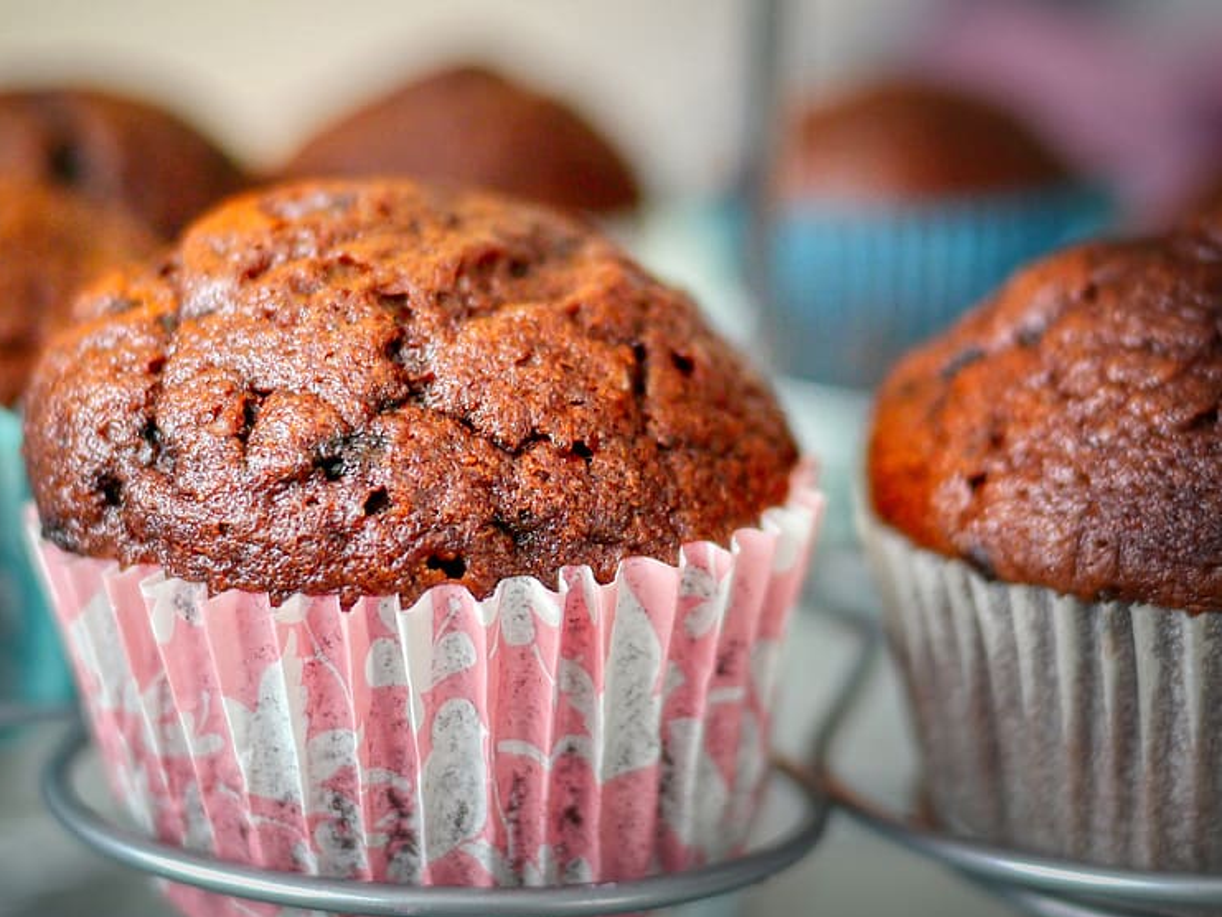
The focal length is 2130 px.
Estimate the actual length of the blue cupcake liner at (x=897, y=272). Approx. 0.061 meters
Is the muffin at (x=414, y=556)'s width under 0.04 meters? No
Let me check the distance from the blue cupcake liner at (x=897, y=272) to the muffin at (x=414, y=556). Approx. 0.204 meters
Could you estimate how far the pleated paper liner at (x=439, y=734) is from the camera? Approx. 0.190 meters
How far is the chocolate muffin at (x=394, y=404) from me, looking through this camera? Approx. 0.191 meters
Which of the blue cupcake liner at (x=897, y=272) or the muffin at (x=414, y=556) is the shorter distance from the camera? The muffin
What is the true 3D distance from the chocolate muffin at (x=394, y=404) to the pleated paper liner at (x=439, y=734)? Approx. 0.030 meters
